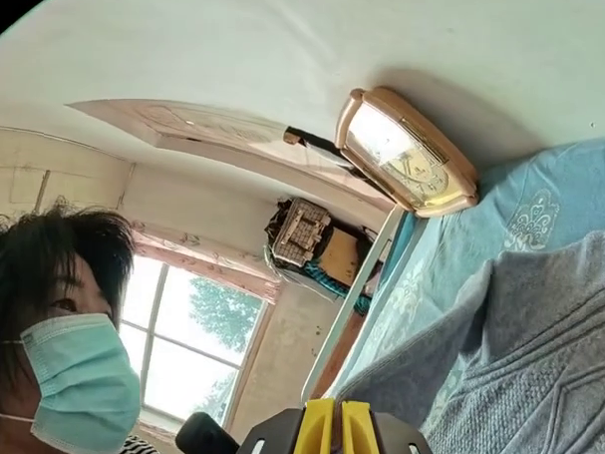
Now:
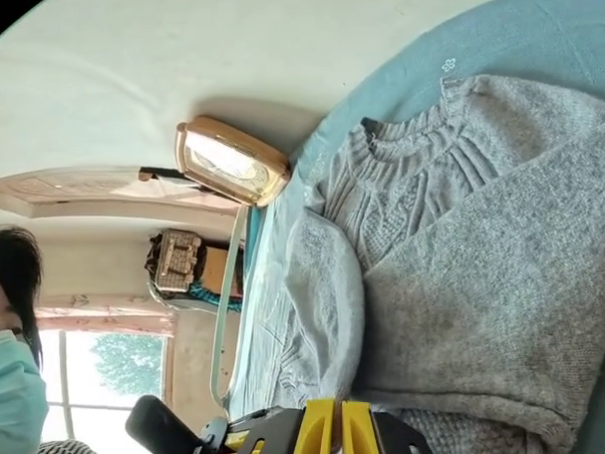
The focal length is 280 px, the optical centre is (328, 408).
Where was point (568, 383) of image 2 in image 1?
out of view
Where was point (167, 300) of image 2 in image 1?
[279, 269]
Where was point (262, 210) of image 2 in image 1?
[420, 220]
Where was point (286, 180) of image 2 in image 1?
[471, 203]
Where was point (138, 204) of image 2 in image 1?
[275, 164]
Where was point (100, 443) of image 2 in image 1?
[171, 378]
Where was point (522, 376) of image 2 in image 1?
out of view
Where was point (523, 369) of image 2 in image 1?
out of view
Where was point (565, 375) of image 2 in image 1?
out of view
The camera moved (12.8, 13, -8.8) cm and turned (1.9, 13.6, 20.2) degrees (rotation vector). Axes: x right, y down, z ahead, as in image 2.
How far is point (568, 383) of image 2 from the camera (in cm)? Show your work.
In image 1: out of view, so can't triangulate
Depth: about 10.0 cm
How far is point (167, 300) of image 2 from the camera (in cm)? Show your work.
In image 1: (279, 269)
Lens distortion: too large to triangulate
Depth: about 204.5 cm
